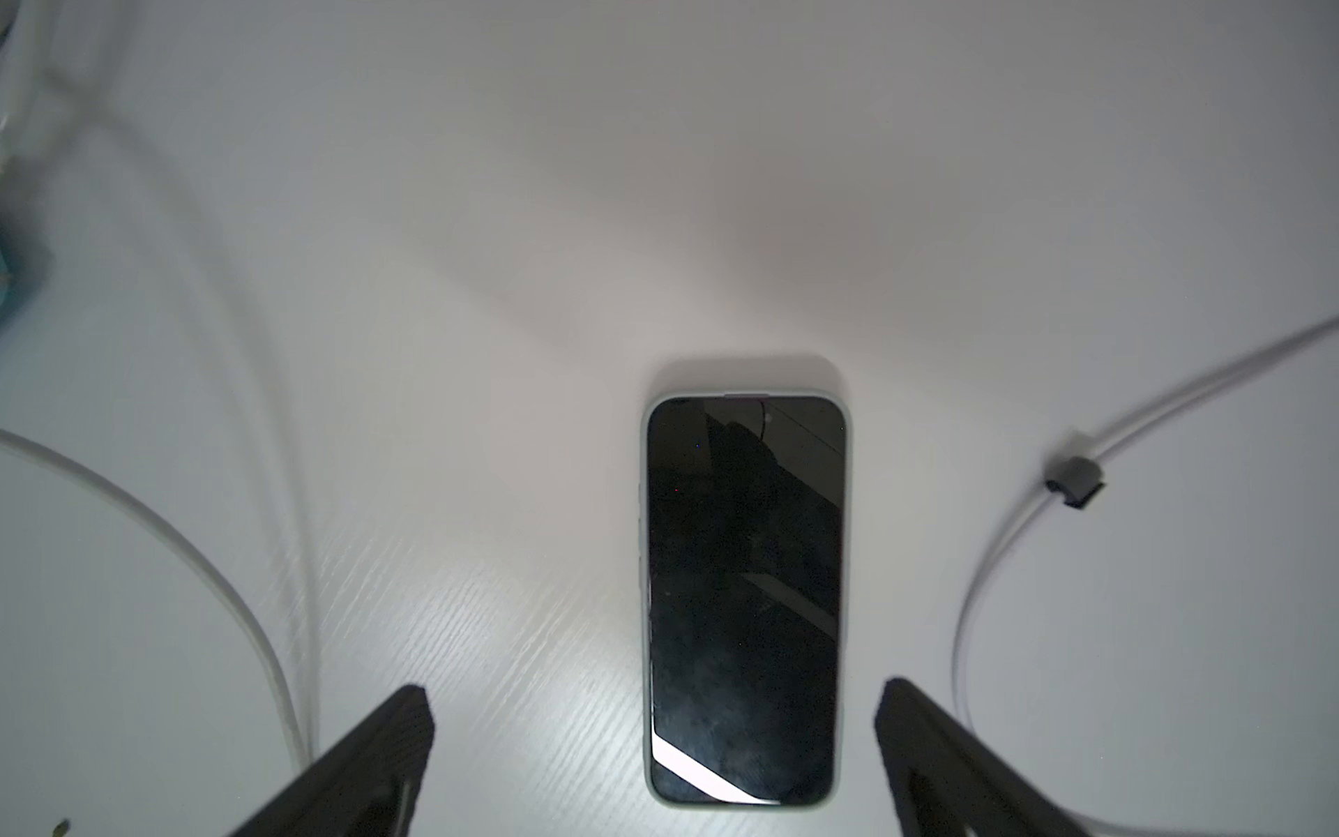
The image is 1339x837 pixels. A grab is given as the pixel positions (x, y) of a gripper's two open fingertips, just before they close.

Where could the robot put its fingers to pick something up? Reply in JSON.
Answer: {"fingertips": [[1020, 442], [1119, 518]]}

